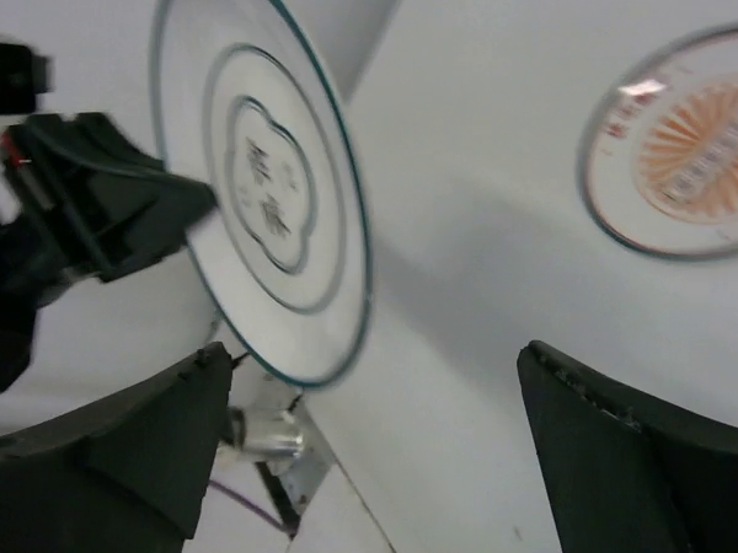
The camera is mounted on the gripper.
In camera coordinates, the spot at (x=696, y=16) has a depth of 0.375 meters.
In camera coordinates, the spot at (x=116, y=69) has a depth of 0.668 meters.
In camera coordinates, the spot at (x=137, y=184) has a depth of 0.265 meters.
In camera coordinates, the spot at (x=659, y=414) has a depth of 0.086 meters.
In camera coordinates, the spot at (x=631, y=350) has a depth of 0.352 meters.
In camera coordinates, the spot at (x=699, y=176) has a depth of 0.337 meters.
